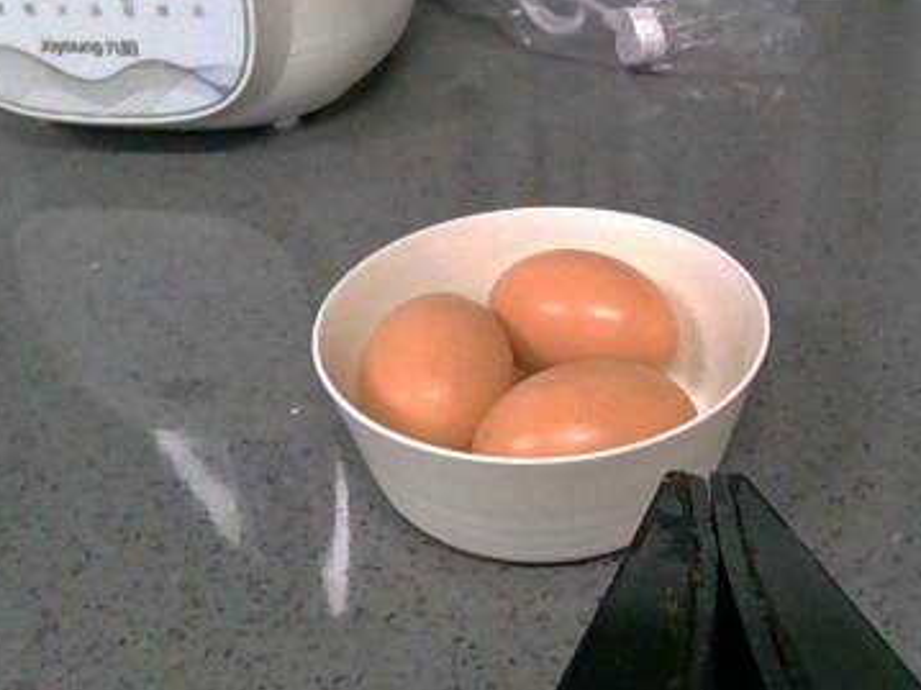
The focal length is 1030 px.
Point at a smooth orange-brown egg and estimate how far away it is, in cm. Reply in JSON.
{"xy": [563, 303], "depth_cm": 28.4}
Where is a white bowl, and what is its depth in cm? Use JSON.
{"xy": [563, 509], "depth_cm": 22.9}
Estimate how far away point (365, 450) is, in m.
0.243
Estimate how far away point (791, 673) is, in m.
0.071
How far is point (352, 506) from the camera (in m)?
0.270
